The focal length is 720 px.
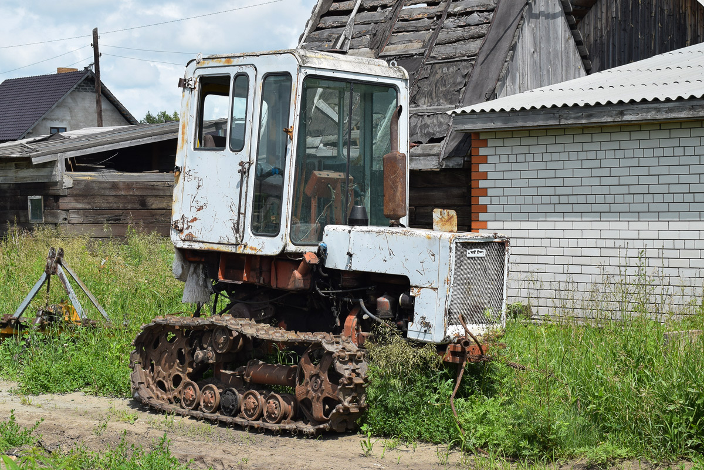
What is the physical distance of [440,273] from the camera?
17.0 ft

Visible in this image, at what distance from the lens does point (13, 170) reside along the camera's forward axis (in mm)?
15250

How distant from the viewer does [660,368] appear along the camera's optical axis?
5.17 m

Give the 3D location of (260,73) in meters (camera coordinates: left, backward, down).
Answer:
(0.75, -5.86, -1.32)

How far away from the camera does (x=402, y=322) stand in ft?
17.8

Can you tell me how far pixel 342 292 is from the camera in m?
5.75

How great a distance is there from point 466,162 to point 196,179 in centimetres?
419

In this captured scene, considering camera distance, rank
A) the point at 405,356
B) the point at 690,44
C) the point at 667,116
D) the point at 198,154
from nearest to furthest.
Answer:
the point at 405,356 < the point at 198,154 < the point at 667,116 < the point at 690,44

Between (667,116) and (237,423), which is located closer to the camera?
(237,423)

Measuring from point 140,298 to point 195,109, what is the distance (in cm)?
377

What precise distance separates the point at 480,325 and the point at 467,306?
209 mm

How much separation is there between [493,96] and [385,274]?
5371 mm

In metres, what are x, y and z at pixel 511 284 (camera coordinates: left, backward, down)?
(-1.94, -8.77, 0.60)

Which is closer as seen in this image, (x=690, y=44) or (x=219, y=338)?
(x=219, y=338)

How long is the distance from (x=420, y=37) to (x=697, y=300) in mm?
5798

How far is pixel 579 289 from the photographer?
27.2 feet

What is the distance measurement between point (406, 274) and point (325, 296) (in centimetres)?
90

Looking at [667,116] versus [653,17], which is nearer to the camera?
[667,116]

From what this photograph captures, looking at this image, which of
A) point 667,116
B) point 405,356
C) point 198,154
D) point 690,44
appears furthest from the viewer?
point 690,44

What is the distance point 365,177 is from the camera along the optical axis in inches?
242

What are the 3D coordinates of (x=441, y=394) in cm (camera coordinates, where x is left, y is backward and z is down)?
(-67, -541, 120)

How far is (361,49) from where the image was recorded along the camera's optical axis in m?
11.6

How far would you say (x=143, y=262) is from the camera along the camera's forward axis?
11258 mm
